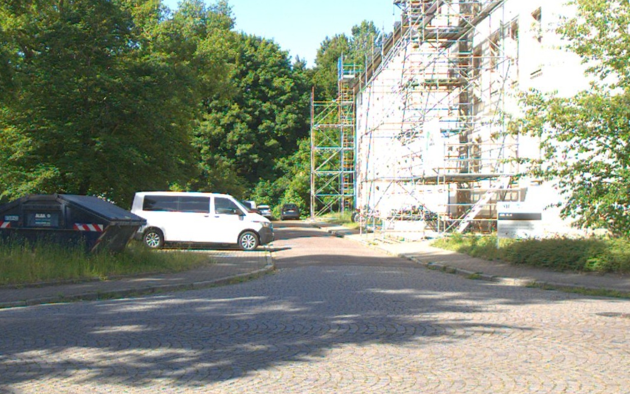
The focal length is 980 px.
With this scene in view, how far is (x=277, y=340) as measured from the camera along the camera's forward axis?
1093cm

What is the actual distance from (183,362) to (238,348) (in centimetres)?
103

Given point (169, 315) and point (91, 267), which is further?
point (91, 267)

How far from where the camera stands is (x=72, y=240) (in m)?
20.9

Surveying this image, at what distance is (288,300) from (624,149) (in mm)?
11026

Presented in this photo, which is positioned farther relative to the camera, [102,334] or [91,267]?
[91,267]

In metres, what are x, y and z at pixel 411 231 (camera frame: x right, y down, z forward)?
(3.79, 1.31, 39.25)

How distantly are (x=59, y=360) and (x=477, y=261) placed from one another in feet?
60.3

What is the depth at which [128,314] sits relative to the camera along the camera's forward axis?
13.5 meters

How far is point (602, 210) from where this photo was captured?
23650 mm

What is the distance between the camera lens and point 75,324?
1203 cm

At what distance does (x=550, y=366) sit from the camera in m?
9.54

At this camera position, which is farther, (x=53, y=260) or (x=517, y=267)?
(x=517, y=267)

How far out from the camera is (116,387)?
8072 mm

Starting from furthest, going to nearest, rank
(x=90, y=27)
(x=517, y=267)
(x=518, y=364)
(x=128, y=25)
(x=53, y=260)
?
1. (x=128, y=25)
2. (x=90, y=27)
3. (x=517, y=267)
4. (x=53, y=260)
5. (x=518, y=364)

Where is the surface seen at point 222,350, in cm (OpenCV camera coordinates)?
(-96, 151, 1012)

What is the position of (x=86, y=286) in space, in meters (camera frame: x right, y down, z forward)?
(-4.37, 1.64, 18.51)

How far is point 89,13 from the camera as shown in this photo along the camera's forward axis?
50516 mm

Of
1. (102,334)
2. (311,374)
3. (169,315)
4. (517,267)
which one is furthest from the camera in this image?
(517,267)

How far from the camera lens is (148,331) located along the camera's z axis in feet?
37.3

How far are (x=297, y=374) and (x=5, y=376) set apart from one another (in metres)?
2.60

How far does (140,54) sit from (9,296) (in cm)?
4711

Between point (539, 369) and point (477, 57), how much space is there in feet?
116
